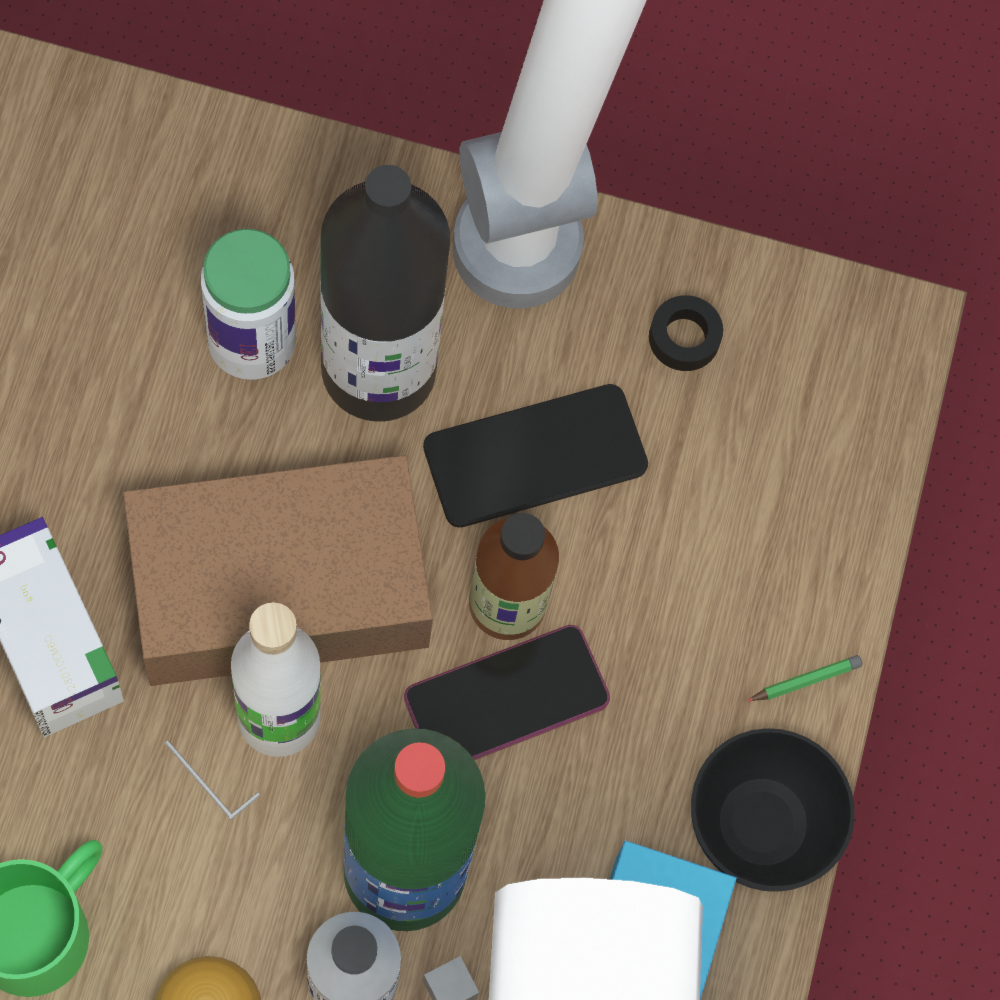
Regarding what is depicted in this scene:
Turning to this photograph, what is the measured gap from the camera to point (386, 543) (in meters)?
1.85

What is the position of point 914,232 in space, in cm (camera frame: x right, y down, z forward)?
(49.5, -31.9, 309.1)

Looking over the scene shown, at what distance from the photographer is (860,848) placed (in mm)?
2837

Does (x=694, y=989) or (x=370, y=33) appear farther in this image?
(x=370, y=33)

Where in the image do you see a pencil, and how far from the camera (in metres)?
(808, 678), 1.905 metres

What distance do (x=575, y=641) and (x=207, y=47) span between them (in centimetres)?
143.1

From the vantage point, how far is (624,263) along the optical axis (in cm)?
201.7

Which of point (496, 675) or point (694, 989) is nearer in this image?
point (694, 989)

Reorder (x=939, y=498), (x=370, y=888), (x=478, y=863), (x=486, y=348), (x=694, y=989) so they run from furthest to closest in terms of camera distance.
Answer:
1. (x=939, y=498)
2. (x=486, y=348)
3. (x=478, y=863)
4. (x=370, y=888)
5. (x=694, y=989)

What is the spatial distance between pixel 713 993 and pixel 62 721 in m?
0.50

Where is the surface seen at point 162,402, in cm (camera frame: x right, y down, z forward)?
(-25.5, -7.4, 195.4)

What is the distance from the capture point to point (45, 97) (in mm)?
2033

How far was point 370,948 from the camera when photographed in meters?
1.70

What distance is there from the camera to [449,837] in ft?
5.27

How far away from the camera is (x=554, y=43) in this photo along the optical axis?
1579 millimetres

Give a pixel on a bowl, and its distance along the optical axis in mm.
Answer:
[772, 809], 1875 mm

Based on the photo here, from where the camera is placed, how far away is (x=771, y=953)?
6.051ft

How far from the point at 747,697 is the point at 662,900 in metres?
0.77

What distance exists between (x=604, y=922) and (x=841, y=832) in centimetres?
73.5
